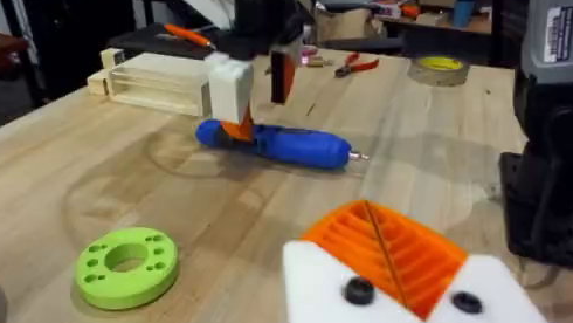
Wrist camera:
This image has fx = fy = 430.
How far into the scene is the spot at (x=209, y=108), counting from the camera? approx. 26.8 inches
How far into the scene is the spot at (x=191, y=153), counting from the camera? approx. 22.4 inches
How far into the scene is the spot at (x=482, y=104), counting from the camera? approx. 28.5 inches
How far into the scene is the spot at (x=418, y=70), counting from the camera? approx. 32.1 inches
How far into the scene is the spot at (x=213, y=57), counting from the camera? approx. 18.2 inches
